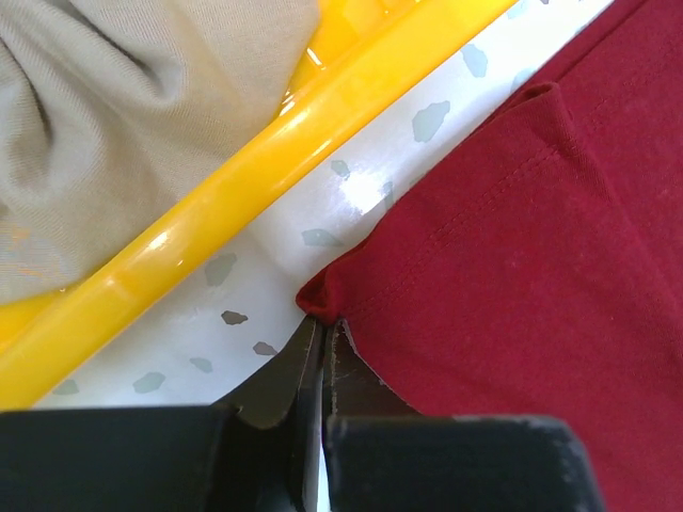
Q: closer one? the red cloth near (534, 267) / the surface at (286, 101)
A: surface at (286, 101)
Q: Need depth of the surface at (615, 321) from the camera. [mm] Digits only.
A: 163
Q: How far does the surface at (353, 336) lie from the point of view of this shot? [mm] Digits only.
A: 151
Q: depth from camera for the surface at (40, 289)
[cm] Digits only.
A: 12.4
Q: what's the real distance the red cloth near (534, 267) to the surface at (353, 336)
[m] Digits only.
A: 0.072
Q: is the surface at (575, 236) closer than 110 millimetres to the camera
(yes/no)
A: no
